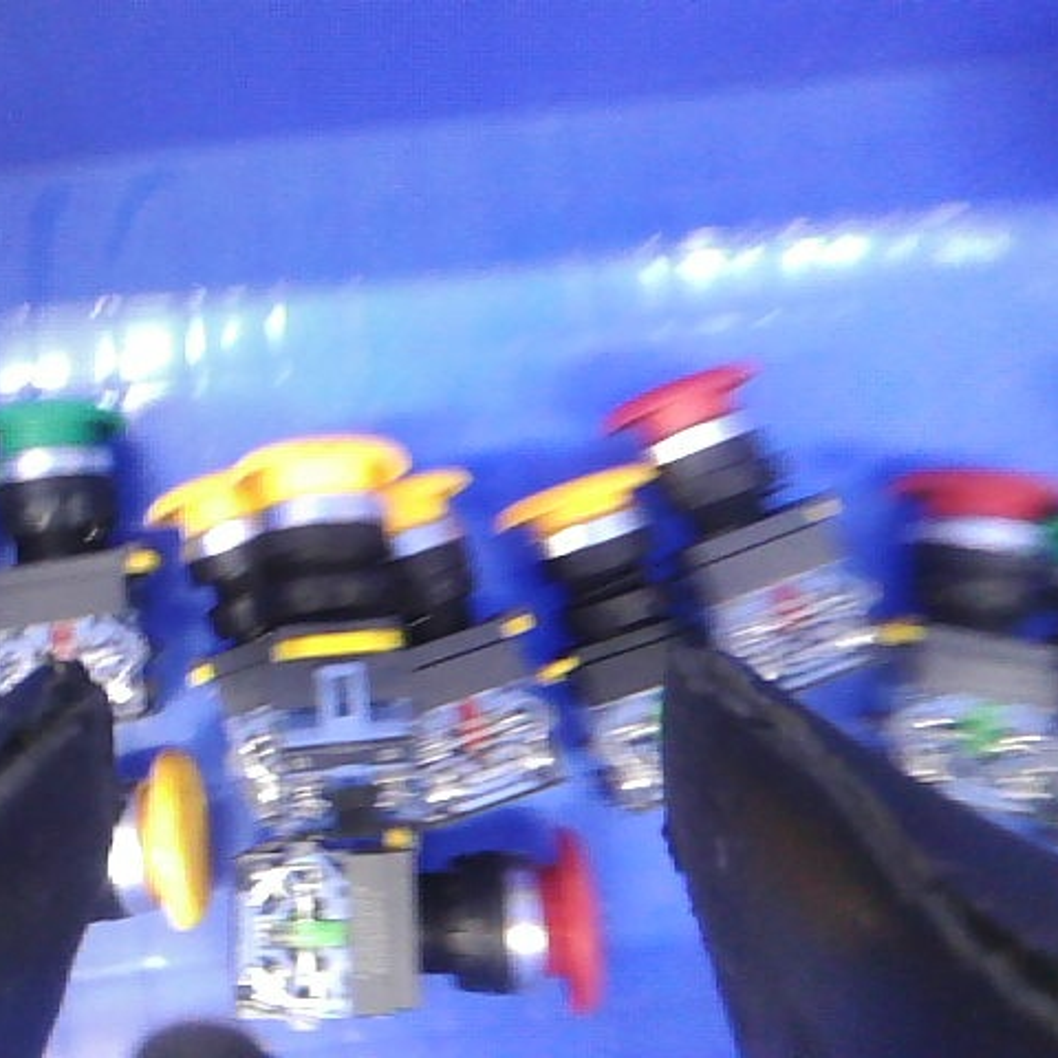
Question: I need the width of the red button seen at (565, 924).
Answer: Approximately 1.3 cm.

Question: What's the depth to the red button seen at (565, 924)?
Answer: Approximately 22.9 cm.

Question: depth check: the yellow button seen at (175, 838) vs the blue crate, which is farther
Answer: The blue crate.

